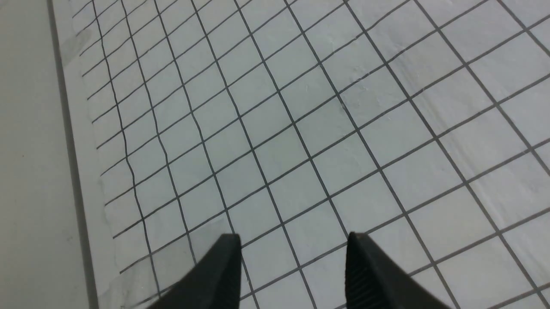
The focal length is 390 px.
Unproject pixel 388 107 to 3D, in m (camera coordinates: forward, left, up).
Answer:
(0.342, -0.097, 0.045)

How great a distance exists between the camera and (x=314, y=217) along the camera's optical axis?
0.351m

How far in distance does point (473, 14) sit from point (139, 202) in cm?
39.0

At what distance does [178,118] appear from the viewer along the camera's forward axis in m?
0.460

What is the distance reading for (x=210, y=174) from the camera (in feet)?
1.375

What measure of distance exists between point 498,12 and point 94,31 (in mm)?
536

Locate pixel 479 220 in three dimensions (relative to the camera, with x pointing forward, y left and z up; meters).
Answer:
(0.290, -0.150, -0.046)

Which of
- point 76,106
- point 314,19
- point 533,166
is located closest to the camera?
point 533,166

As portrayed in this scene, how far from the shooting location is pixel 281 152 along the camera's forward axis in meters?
0.384

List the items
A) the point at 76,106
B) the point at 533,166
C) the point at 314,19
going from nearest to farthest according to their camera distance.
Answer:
the point at 533,166
the point at 314,19
the point at 76,106

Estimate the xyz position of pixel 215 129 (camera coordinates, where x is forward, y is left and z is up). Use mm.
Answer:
(429, 69, 33)

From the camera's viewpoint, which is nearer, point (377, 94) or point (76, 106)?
point (377, 94)

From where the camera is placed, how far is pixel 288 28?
41.9 cm

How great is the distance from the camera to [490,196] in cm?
29.0

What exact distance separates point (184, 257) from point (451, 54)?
0.319 meters

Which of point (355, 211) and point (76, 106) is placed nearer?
point (355, 211)

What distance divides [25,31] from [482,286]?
766mm

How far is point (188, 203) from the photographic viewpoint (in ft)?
1.384

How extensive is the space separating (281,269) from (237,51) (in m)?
0.247

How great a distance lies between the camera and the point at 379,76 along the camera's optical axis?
0.353 meters

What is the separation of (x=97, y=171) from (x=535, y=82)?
1.577ft

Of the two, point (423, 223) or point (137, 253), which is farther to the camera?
point (137, 253)

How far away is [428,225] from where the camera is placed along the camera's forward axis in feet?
1.002
